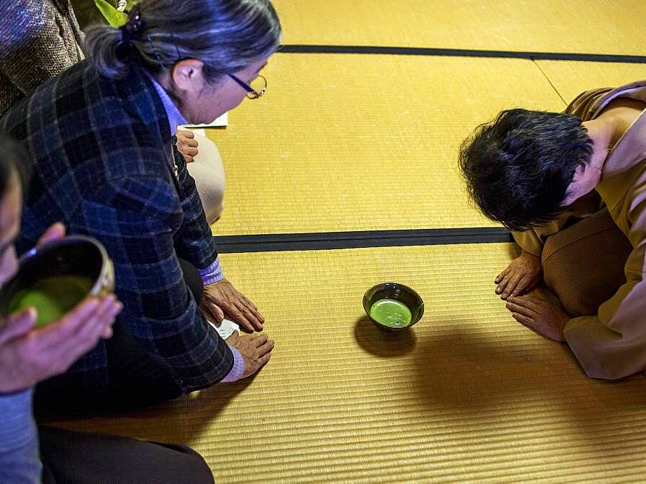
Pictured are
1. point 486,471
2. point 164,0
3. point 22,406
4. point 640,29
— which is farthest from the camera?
point 640,29

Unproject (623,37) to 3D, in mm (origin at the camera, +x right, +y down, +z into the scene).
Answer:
(1583, -1077, 3181)

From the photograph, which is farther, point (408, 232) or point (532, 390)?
point (408, 232)

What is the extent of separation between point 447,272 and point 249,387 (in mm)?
769

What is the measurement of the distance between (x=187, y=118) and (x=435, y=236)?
1.07m

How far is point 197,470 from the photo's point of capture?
1.35m

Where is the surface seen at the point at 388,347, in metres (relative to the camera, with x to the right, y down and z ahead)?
(0.20, 0.31, 1.79)

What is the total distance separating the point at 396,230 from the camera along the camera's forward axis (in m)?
2.12

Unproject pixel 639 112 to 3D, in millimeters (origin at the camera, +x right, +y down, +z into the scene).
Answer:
(886, -362, 1692)

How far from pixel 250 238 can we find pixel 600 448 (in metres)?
1.20

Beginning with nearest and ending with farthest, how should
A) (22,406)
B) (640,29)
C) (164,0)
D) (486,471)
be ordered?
(22,406) → (164,0) → (486,471) → (640,29)

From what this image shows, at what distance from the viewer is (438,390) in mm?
1697

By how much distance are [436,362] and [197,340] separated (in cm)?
73

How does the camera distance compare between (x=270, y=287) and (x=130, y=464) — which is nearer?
(x=130, y=464)

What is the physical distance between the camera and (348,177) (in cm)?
228

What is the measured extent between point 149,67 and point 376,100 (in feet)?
5.06

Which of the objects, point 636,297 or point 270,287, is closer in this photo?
point 636,297

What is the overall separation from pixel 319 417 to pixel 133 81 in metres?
0.96

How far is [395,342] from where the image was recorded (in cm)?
181

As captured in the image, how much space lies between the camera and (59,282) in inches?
35.9

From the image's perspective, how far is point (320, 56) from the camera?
2791 mm

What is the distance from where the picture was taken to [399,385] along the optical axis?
1.70m

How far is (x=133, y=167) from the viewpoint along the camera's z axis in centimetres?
116
